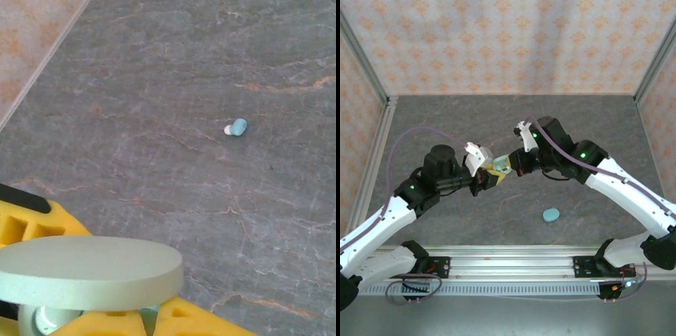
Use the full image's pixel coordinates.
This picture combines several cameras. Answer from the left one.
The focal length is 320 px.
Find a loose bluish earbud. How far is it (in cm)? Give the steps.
Pixel: (236, 126)
Edge pixels: (224, 127), (246, 127)
Size in pixels = 246 − 224 = 22 px
Real size ≈ 2.6 cm
Distance from the camera = focal length × real size ÷ size in pixels = 320 × 2.6 ÷ 22 = 37.8 cm
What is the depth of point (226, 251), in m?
0.359
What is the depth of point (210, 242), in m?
0.370
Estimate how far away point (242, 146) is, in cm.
38.8
